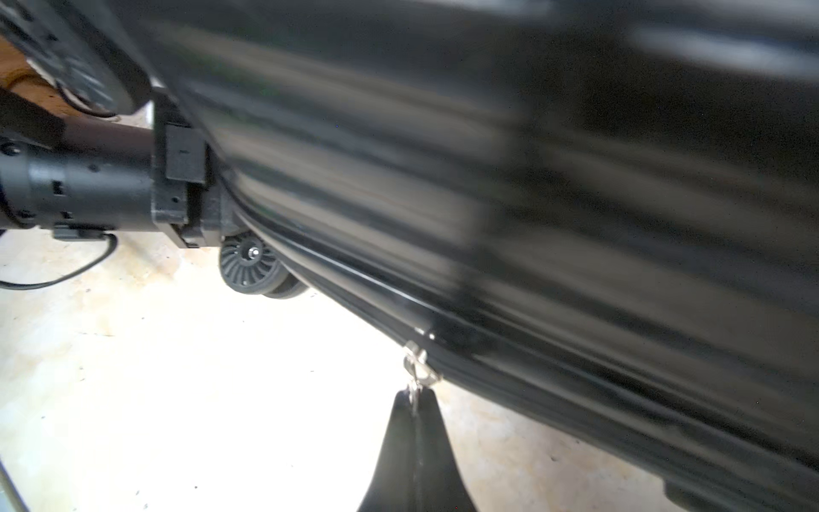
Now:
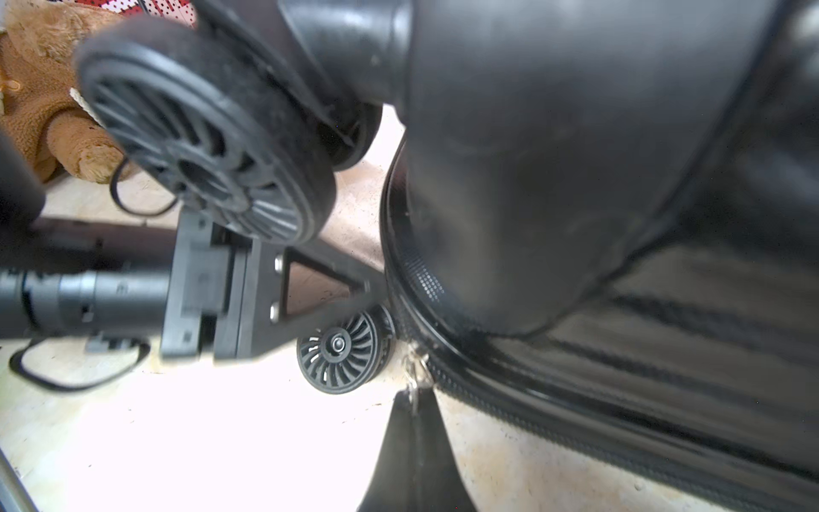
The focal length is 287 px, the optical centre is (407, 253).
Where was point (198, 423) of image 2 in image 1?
[144, 381]
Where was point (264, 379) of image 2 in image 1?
[208, 344]
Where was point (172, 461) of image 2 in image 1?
[118, 415]
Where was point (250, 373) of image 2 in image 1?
[195, 338]
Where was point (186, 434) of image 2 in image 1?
[132, 392]
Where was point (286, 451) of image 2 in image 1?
[223, 410]
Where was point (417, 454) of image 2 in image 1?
on the gripper
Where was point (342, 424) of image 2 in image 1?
[277, 388]
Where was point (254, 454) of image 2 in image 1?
[192, 412]
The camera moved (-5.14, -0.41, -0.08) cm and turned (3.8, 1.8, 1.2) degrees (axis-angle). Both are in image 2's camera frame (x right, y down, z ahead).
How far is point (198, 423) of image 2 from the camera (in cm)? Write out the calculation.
Same point in image 1: (144, 381)
Lens distortion: small, but non-square pixels can throw off triangulation
Depth by eye ≈ 19.4 cm
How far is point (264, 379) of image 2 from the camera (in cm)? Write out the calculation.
Same point in image 1: (208, 344)
Lens distortion: small
With the camera's turn undone = (208, 344) rotated by (-3.8, -1.8, -1.2) degrees = (191, 372)
Parallax in x = 191 - 264 = -73 px
Pixels from centre = 191 - 407 = -216 px
Depth = (focal length · move right - pixels from centre · move ahead) / parallax = (287 · (-5.14) - (-216) · (-0.08)) / (-73) = (-1475.18 - 17.28) / (-73) = -1492.46 / (-73) = 20.4 cm
